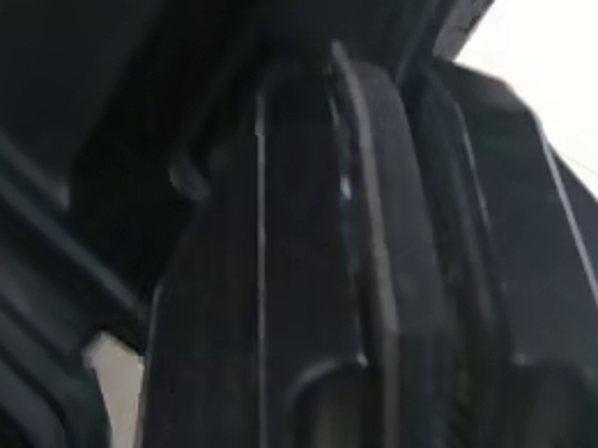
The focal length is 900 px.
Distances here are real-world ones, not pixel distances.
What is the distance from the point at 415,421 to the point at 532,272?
0.042ft

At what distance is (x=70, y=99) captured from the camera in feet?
0.335

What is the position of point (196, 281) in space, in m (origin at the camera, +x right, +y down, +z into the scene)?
(-0.007, 0.004, 0.064)

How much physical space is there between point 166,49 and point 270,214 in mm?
37

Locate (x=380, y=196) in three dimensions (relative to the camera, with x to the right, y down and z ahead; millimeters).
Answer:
(6, -2, 66)

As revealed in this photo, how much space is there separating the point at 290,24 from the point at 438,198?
3.6cm

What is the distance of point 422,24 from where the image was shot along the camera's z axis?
88 mm

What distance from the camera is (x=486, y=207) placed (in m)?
0.067

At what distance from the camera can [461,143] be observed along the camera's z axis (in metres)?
0.074

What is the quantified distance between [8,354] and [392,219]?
0.217 feet

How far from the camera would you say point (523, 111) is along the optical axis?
0.265 feet

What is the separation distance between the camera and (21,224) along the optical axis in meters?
0.110

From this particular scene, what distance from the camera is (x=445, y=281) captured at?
0.065 meters

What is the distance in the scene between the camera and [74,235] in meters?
0.109

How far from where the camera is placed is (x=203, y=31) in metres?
0.097

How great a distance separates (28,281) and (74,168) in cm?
1.7

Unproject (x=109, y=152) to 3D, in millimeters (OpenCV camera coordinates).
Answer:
(-22, -8, 105)
